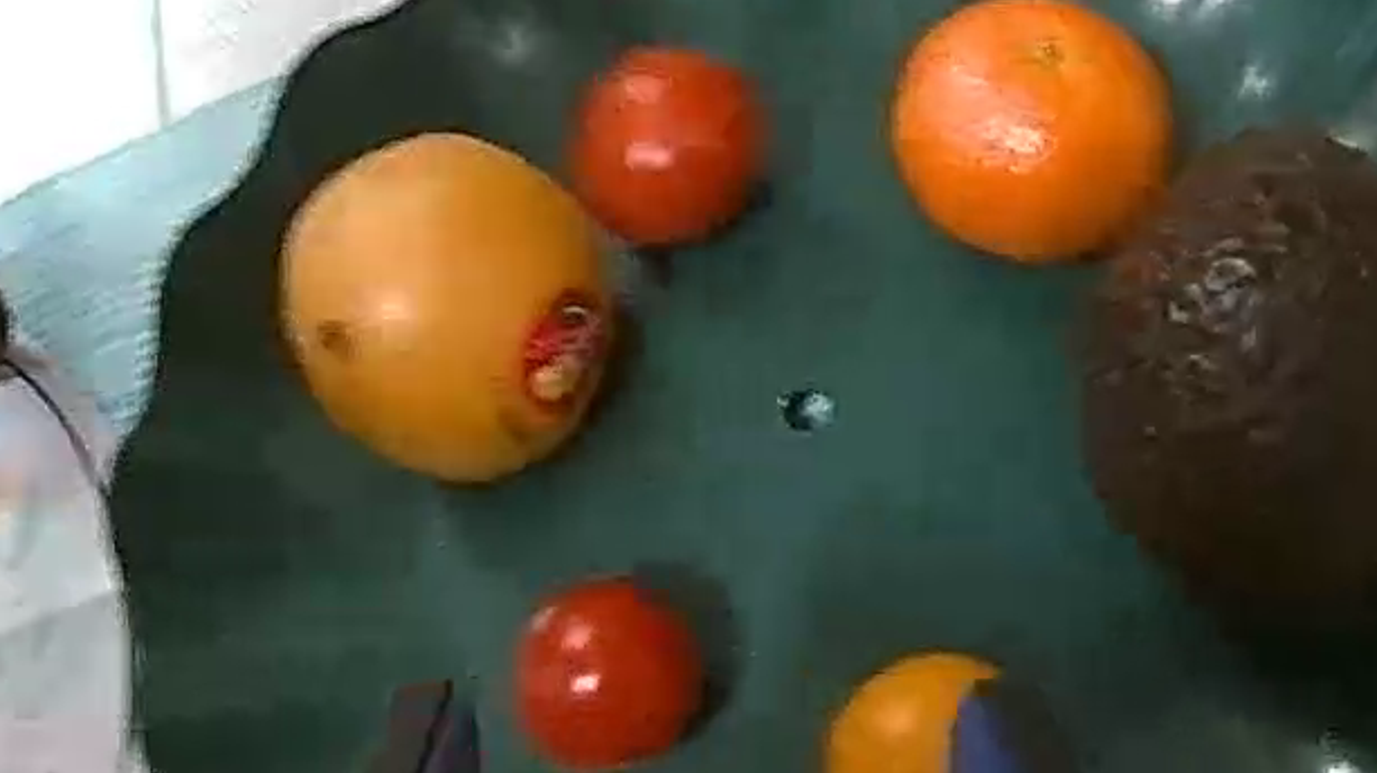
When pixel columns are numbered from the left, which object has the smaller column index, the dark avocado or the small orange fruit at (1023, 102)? the small orange fruit
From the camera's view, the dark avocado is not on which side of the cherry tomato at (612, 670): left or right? left
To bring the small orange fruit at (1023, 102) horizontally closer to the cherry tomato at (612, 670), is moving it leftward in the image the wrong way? no
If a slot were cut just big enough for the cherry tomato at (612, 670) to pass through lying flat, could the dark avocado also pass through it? no
